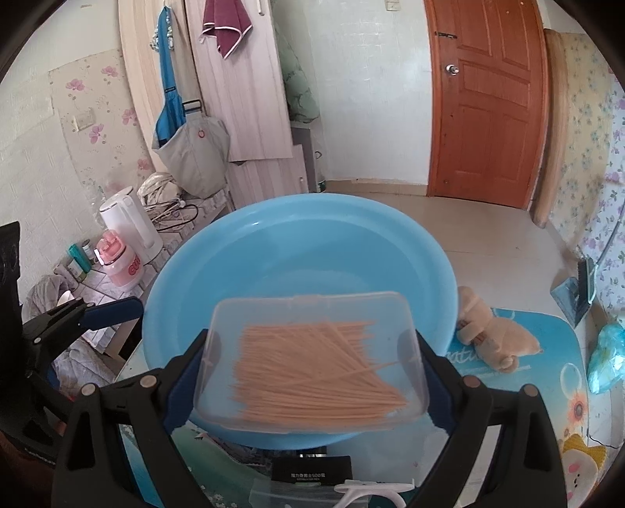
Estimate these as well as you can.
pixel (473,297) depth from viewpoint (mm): 190
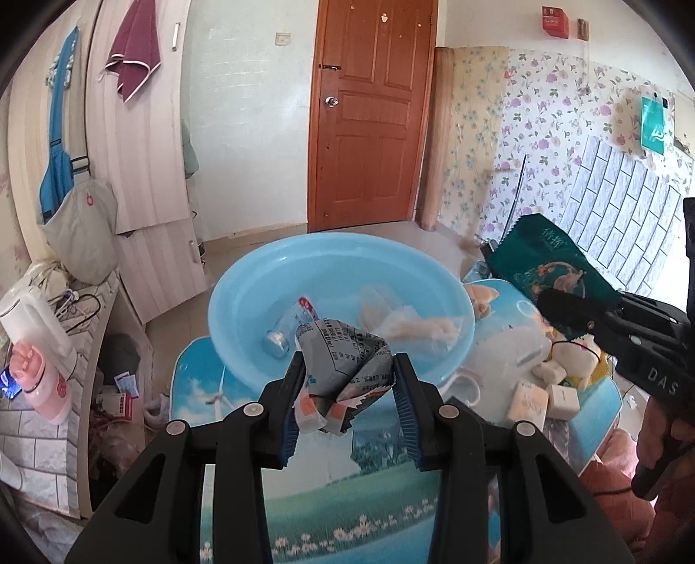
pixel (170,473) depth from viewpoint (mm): 45
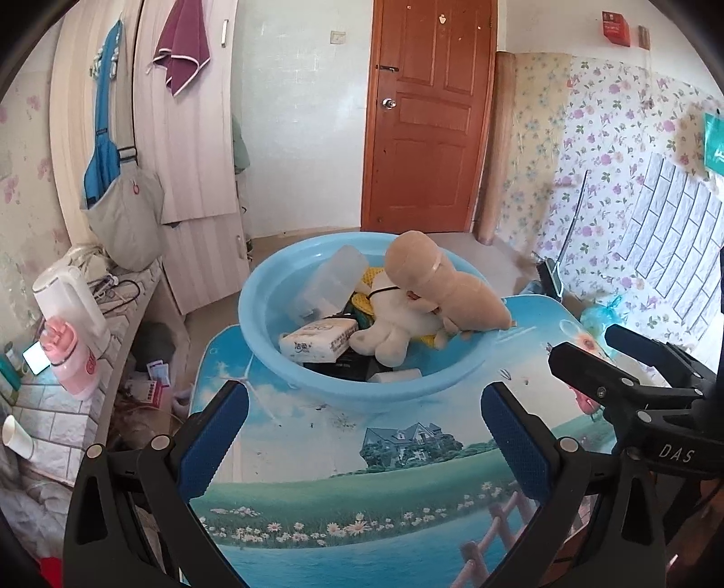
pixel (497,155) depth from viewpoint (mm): 1519
